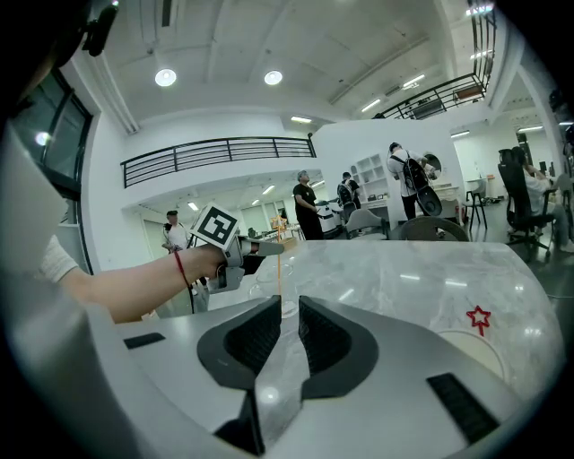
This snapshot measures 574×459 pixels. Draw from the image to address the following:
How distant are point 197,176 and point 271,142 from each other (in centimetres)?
239.5

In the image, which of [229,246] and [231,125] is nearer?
[229,246]

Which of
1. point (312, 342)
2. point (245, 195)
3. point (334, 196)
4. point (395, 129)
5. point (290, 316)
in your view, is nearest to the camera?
point (312, 342)

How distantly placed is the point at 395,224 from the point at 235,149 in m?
4.63

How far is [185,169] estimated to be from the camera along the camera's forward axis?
273.2 centimetres

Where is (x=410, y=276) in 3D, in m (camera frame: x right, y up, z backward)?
(0.287, -0.108, -0.250)

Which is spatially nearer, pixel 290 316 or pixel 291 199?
pixel 290 316

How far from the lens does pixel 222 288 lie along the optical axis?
228 mm

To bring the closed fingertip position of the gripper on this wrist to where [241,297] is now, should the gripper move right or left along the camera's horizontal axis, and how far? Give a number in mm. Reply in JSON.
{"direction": "left", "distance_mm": 152}

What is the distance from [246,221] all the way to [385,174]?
5257 mm

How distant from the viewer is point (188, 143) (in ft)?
8.92

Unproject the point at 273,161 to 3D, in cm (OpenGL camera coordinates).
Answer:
(-45.5, 204.3, -372.8)

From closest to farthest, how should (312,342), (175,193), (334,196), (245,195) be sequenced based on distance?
(312,342) → (175,193) → (334,196) → (245,195)

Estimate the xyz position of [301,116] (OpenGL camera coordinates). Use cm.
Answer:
(46.6, 431.5, -422.9)

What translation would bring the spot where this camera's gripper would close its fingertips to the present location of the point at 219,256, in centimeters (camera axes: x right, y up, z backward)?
(-12.2, 0.5, -12.5)

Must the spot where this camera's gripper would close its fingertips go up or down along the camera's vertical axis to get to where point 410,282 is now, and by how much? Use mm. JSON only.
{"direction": "down", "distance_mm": 62}

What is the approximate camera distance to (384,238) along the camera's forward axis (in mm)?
1363

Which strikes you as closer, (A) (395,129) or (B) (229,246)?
(B) (229,246)

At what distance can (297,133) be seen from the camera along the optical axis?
4416 millimetres

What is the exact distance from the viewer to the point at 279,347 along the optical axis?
0.20 metres

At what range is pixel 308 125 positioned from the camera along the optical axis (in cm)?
465.5

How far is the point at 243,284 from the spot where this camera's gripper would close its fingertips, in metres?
0.48

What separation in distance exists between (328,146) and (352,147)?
2.880 ft

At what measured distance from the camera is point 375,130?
8.496 feet

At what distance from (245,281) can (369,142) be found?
4032 mm

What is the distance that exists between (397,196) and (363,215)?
195.2 cm

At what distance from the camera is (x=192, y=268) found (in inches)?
8.06
